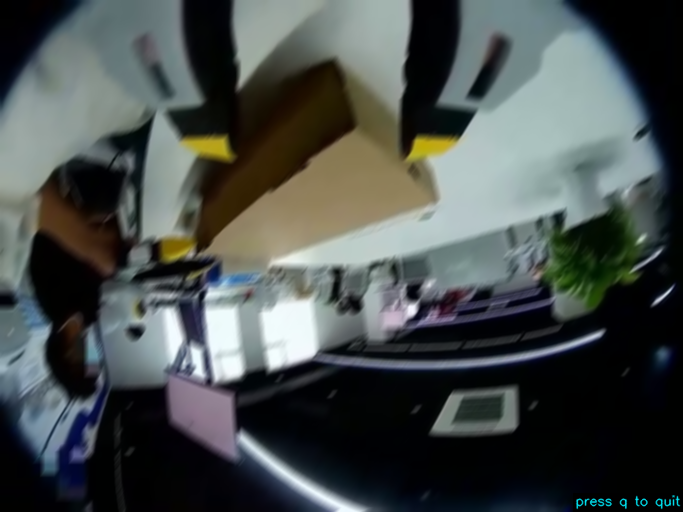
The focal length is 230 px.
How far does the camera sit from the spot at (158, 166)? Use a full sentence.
The spot at (158, 166) sits 21.1 cm from the camera.

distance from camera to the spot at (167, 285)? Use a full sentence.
The z-distance from the camera to the spot at (167, 285) is 70.0 cm.

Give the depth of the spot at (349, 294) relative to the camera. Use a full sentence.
Looking through the camera, the spot at (349, 294) is about 321.0 cm away.

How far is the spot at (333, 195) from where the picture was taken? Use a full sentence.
The picture puts the spot at (333, 195) at a depth of 18.2 cm.

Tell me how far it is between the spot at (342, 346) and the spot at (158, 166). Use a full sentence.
In the real scene, the spot at (342, 346) and the spot at (158, 166) are separated by 630.7 cm, point to point.

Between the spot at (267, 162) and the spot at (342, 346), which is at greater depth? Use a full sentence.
For the spot at (267, 162) versus the spot at (342, 346), the deeper object is the spot at (342, 346).

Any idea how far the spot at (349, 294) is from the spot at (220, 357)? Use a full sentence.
The segment joining the spot at (349, 294) and the spot at (220, 357) has a length of 324.1 cm.

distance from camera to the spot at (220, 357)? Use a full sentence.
The camera sees the spot at (220, 357) at a depth of 410.7 cm.

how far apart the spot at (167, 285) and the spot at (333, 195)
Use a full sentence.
From the spot at (167, 285) to the spot at (333, 195) it is 82.2 cm.

